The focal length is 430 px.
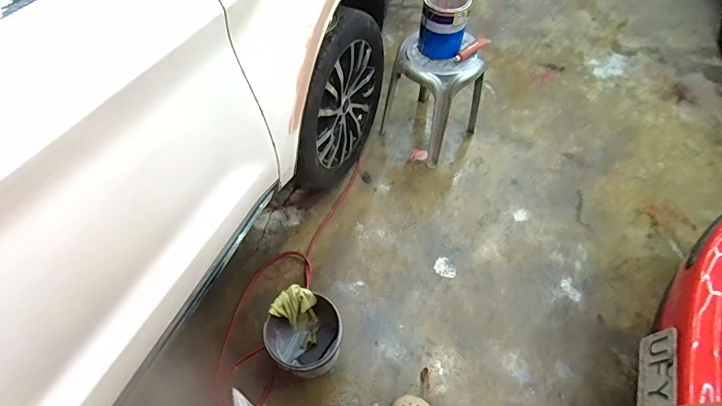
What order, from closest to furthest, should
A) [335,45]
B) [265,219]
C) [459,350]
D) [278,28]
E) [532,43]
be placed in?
[278,28]
[335,45]
[459,350]
[265,219]
[532,43]

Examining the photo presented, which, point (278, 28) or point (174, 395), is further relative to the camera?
point (174, 395)

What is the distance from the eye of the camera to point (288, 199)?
1.842 m

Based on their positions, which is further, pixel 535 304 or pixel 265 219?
pixel 265 219

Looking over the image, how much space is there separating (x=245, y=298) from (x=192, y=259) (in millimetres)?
571

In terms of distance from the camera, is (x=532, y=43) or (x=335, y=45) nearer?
(x=335, y=45)

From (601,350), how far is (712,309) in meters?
0.467

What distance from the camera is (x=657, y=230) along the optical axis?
6.044 feet

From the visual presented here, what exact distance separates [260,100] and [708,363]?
4.193 feet

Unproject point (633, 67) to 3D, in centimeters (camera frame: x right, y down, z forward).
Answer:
(151.8, -75.7, 246.2)

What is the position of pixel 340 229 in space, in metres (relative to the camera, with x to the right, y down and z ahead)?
(-0.087, 0.107, 1.749)

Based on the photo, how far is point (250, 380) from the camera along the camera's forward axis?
1567 millimetres

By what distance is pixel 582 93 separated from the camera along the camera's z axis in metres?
2.249

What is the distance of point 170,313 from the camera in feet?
3.530

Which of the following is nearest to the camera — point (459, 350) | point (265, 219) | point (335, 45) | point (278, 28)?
point (278, 28)

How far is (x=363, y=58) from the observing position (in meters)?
1.592

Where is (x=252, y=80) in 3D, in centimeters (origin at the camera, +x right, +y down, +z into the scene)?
(-26.0, -29.3, 101.3)

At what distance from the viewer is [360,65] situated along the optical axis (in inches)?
62.87

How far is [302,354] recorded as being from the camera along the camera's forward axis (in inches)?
53.72

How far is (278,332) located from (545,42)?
2244 mm

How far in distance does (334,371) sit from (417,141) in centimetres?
109.1

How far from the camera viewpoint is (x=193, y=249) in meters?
1.092

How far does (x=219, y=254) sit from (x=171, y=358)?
55.9 centimetres
